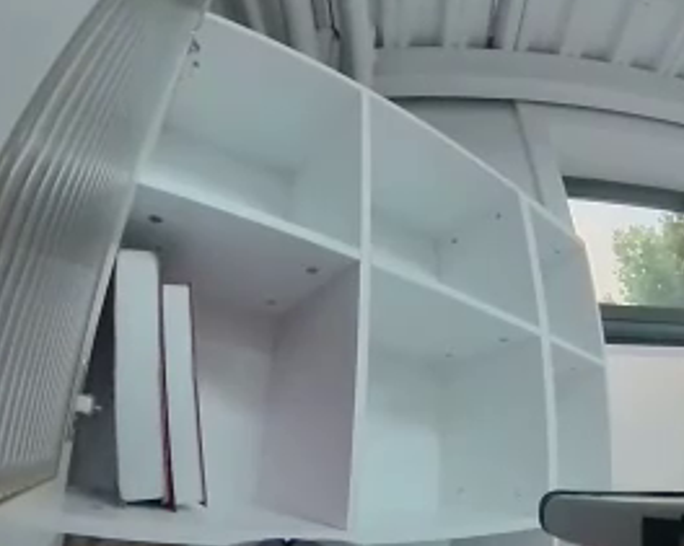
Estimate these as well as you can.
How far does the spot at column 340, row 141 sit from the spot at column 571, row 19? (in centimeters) 144.3 cm.
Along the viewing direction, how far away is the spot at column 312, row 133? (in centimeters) 69.2 cm.
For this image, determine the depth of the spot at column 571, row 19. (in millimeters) 1384 mm.
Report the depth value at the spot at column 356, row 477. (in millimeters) 366 mm.
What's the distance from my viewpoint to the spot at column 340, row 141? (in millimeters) 634 mm.
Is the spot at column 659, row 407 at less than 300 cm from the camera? Yes.
